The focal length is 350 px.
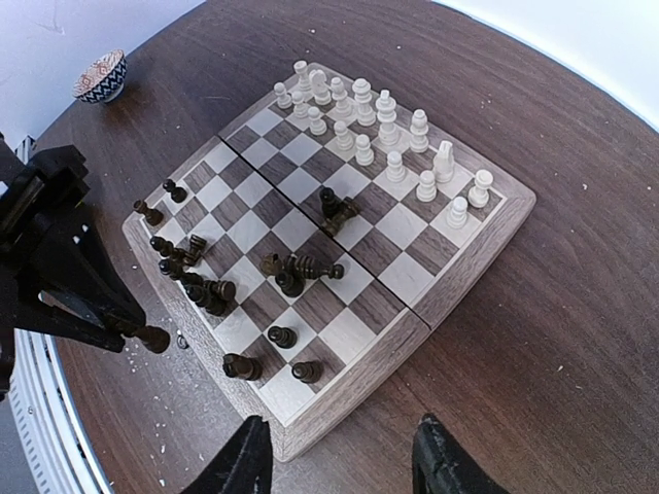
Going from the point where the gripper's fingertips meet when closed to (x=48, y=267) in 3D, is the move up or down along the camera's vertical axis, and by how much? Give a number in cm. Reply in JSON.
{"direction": "up", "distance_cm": 4.4}

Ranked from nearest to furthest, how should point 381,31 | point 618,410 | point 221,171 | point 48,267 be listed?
point 48,267 → point 618,410 → point 221,171 → point 381,31

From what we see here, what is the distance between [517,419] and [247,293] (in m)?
0.229

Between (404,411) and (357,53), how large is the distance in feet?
1.331

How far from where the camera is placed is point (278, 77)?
1.347ft

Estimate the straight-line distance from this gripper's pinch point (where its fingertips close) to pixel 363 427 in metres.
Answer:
0.164

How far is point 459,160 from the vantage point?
28.2cm

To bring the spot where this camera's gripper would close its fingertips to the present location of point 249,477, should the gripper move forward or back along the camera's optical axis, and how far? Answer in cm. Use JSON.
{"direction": "back", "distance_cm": 2.0}

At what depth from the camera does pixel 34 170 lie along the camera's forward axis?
107 mm

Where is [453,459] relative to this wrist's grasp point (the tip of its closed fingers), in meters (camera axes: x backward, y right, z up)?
(0.027, 0.025, 0.006)

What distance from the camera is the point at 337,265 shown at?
9.89 inches

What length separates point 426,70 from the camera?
1.212 ft

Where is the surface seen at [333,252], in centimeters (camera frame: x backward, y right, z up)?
(-26.7, -0.1, -0.6)

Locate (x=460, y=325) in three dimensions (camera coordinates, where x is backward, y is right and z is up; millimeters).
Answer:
(-250, 96, -62)

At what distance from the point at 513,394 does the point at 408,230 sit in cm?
15.1

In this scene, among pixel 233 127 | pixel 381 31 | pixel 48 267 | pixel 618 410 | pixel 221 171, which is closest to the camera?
pixel 48 267

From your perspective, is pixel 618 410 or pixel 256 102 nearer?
pixel 618 410

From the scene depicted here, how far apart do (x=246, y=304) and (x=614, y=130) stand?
42.1 centimetres

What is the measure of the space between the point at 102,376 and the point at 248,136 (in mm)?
292

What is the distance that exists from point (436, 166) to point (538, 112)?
0.173 metres

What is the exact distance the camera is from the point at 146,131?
427 millimetres

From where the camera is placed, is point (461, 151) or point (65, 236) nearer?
point (65, 236)

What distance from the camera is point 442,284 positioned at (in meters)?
0.241

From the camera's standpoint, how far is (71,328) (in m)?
0.142

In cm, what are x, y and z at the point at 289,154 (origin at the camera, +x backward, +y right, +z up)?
(-31.7, -4.1, 8.3)

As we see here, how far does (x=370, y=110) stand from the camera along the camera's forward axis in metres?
0.303

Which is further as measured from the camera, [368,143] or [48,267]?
[368,143]
